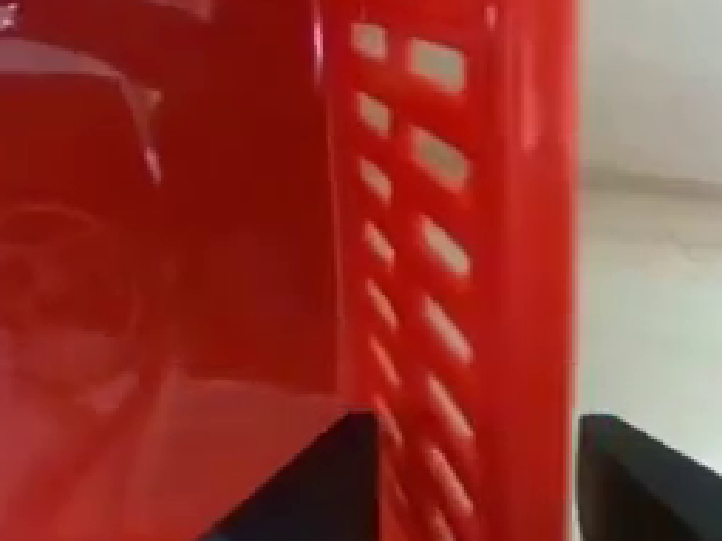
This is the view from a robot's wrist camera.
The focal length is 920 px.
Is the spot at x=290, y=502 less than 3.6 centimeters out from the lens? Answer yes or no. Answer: No.
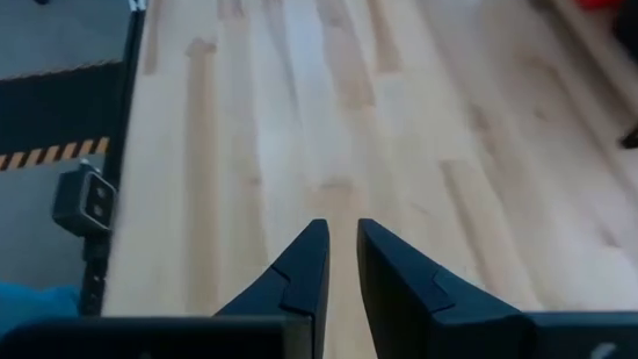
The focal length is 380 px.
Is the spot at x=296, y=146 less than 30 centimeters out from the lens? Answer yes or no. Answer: No.
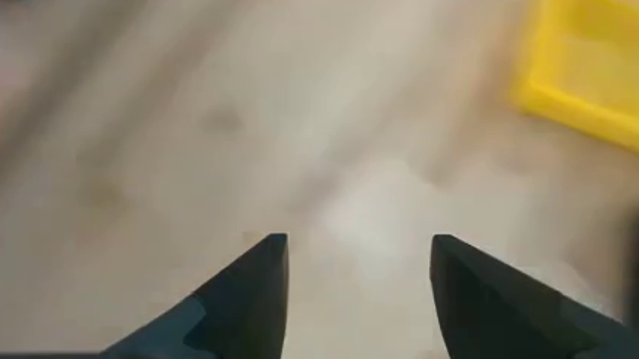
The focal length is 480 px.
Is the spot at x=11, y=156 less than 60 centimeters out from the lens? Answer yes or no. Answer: Yes.
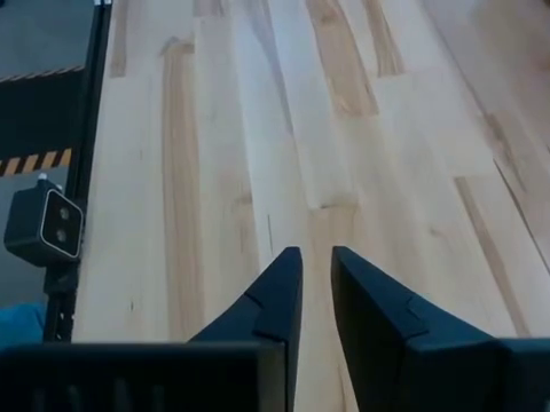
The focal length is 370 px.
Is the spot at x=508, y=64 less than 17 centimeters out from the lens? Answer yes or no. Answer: No.
